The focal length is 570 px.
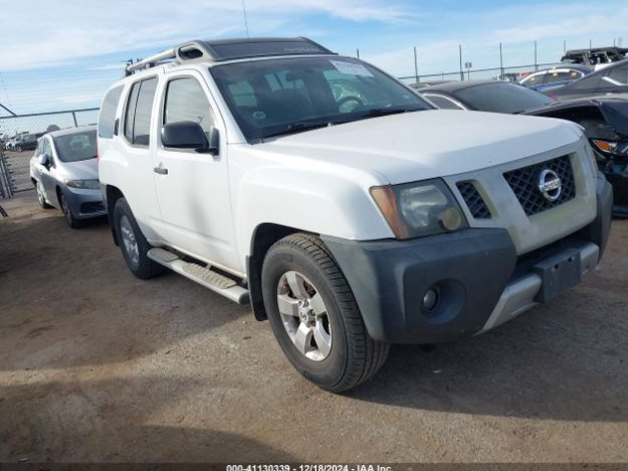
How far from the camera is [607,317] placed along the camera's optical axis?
3764 mm

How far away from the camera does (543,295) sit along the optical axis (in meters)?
2.91

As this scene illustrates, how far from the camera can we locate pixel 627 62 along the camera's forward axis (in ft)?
31.3

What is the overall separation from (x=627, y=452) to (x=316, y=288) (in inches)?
62.5

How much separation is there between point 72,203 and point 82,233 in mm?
497

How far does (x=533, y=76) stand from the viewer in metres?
17.0

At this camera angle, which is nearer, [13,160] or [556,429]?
[556,429]

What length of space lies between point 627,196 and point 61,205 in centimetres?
838

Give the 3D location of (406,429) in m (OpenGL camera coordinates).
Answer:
(0.46, -0.97, -2.85)

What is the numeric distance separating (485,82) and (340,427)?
6.19 m

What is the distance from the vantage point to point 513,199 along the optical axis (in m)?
2.78

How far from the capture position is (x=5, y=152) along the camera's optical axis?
49.5 feet

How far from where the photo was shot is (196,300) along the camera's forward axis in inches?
197

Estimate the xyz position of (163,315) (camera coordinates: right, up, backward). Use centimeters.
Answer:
(-127, -68, -478)

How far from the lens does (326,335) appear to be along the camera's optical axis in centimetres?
308

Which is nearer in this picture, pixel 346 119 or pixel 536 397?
pixel 536 397

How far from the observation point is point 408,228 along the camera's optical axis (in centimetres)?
261

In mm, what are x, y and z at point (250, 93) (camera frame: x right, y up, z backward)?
(-426, 954, -3829)

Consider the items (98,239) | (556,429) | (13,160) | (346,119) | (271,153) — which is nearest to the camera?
(556,429)

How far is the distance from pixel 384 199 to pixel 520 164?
2.63ft

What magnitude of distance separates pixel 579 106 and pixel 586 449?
175 inches

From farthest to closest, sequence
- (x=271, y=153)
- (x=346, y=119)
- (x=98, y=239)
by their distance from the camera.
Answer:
(x=98, y=239), (x=346, y=119), (x=271, y=153)

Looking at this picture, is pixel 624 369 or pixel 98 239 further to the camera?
pixel 98 239
